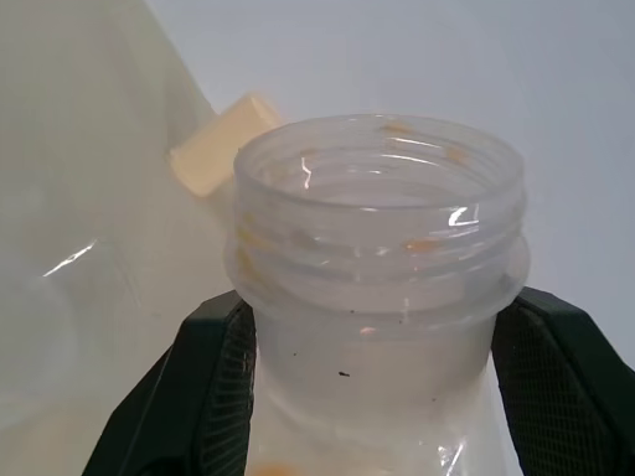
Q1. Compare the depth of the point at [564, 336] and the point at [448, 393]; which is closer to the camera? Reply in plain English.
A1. That's the point at [564, 336].

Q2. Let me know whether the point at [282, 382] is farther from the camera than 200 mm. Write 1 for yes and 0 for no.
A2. 0

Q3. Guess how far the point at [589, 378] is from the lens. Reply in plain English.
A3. 62 mm from the camera.

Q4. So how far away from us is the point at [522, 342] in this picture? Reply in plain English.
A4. I'd estimate 77 mm.

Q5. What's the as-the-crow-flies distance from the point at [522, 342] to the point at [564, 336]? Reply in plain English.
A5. roughly 8 mm

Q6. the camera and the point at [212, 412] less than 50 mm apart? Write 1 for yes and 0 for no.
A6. 0

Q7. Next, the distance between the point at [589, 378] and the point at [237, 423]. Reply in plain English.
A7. ~50 mm

